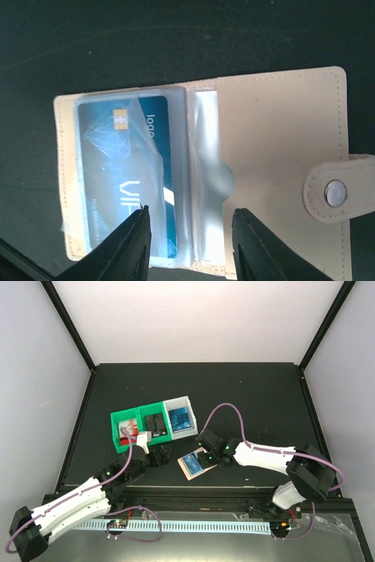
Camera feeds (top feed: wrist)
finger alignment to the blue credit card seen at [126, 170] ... Left 3.6 cm and up 0.2 cm.
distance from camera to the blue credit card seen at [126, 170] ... 12.5 cm.
